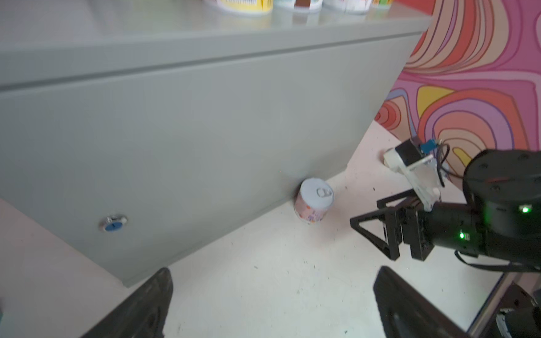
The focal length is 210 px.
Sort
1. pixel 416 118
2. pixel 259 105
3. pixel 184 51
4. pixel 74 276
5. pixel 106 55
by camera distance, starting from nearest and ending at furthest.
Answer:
pixel 106 55 → pixel 184 51 → pixel 259 105 → pixel 74 276 → pixel 416 118

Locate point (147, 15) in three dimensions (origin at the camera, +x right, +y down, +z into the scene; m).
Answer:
(-0.097, -0.114, 0.162)

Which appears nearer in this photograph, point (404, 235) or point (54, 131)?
point (54, 131)

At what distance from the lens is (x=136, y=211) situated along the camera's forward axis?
0.246m

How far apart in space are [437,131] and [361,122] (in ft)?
1.325

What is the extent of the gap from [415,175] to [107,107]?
365mm

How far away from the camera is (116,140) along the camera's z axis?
0.175 meters

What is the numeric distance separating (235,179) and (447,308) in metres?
0.461

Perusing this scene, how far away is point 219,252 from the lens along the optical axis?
40.2 cm

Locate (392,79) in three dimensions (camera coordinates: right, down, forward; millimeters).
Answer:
(224, -153, 370)

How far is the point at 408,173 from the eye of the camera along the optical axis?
288 millimetres

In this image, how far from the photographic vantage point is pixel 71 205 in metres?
0.195

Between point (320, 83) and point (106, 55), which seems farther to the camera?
point (320, 83)

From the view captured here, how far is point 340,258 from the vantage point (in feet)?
1.394

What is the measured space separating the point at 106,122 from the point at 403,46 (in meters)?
0.399

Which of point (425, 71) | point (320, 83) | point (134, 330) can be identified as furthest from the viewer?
point (425, 71)

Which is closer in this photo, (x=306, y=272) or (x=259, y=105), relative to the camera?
(x=259, y=105)

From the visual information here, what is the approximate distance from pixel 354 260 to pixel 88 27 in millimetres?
490

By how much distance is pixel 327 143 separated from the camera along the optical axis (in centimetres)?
40.5

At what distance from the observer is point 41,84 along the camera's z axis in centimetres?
12.7

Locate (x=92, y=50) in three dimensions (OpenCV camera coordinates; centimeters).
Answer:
(-11.1, -6.9, 12.9)

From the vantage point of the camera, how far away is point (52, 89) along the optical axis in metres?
0.132

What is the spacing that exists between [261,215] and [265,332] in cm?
19.3
